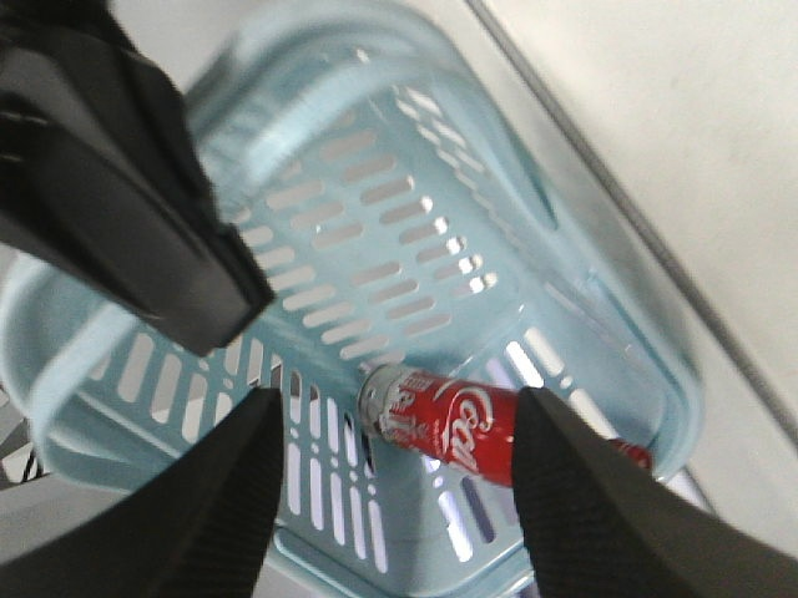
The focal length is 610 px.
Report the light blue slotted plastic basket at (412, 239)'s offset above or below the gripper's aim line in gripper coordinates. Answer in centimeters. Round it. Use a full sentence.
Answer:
The TCP, moving up or down in the tool frame to center on the light blue slotted plastic basket at (412, 239), needs to go 5 cm down.
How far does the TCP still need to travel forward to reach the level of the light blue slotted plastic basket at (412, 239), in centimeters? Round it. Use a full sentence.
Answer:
The light blue slotted plastic basket at (412, 239) lies ahead of the gripper tips, along the gripper axis, by 29 cm.
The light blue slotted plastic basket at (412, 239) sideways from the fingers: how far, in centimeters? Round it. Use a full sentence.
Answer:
With respect to the gripper tips, the lateral displacement of the light blue slotted plastic basket at (412, 239) is 1 cm right.
